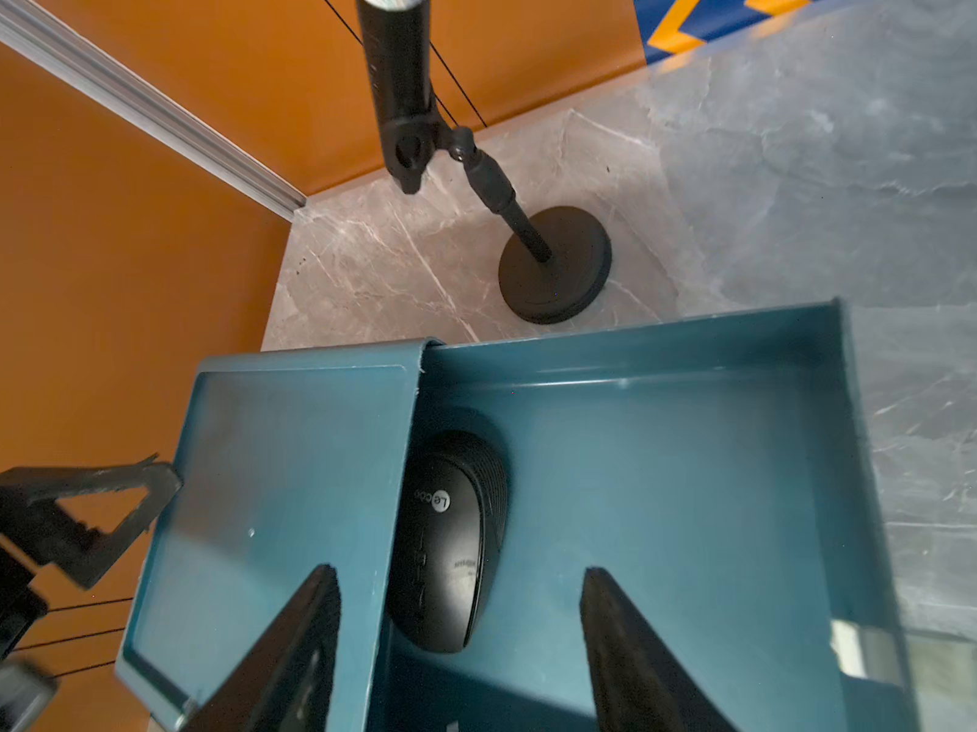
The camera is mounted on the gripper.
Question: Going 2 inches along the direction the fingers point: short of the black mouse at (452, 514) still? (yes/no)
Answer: Yes.

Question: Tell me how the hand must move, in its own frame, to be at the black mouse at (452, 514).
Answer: 0.4 inches left, 2.4 inches down, 3.2 inches forward.

